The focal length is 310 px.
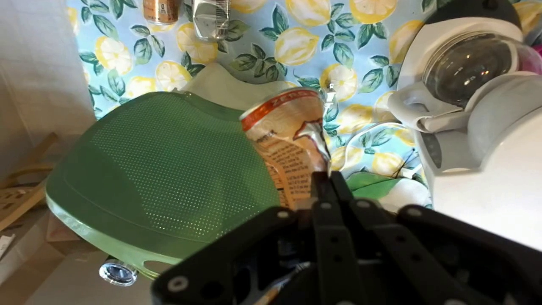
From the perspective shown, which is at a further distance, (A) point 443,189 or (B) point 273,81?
(B) point 273,81

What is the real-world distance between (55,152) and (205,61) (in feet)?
5.310

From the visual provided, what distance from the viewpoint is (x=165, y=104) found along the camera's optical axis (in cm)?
36.3

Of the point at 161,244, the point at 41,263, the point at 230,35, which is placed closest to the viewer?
the point at 161,244

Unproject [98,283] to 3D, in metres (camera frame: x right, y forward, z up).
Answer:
(-0.970, 1.728, -0.714)

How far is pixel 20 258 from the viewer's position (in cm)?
127.0

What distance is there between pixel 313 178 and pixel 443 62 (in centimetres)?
45.2

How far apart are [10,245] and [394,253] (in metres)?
1.627

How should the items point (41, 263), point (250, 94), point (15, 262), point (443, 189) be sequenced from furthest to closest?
point (41, 263)
point (15, 262)
point (250, 94)
point (443, 189)

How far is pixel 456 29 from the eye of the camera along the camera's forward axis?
49.5 cm

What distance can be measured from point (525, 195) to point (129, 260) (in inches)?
16.21

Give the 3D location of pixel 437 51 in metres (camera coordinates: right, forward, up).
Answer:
(0.270, 0.511, 0.171)

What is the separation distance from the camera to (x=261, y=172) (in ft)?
1.026

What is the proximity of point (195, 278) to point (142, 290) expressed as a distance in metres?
1.885

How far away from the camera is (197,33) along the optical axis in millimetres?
543

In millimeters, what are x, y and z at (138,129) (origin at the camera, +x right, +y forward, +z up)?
(-143, 331, 27)

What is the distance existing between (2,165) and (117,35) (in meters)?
1.564

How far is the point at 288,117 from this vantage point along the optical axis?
16.8 cm

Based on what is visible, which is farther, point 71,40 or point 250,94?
point 71,40

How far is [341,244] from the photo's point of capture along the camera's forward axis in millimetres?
95

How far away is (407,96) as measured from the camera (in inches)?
20.69

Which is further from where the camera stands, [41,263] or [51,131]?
[51,131]

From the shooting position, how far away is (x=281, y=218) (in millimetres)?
116
